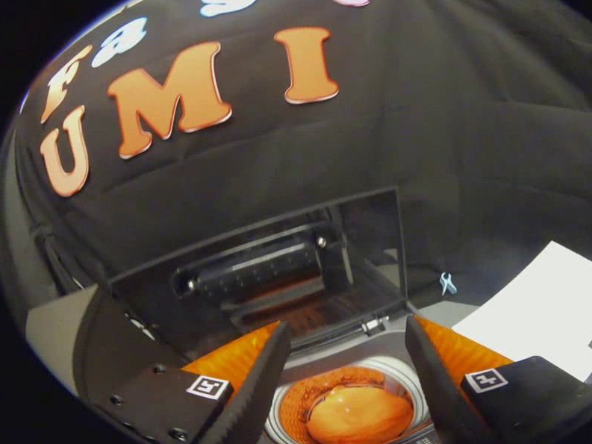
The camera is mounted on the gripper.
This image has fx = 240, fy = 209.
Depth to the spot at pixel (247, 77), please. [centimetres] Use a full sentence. Measured from the camera, the spot at pixel (247, 77) is 60.0 cm away.
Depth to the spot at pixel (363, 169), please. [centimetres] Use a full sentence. Measured from the camera, the spot at pixel (363, 169) is 78.8 cm away.
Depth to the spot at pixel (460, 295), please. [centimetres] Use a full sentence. Measured from the camera, the spot at pixel (460, 295) is 95.1 cm away.
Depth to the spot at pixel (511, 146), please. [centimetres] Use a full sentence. Measured from the camera, the spot at pixel (511, 146) is 57.4 cm away.
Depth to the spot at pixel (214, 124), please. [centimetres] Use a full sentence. Measured from the camera, the spot at pixel (214, 124) is 65.0 cm away.
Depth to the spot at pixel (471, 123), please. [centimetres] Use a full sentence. Measured from the camera, the spot at pixel (471, 123) is 65.8 cm away.
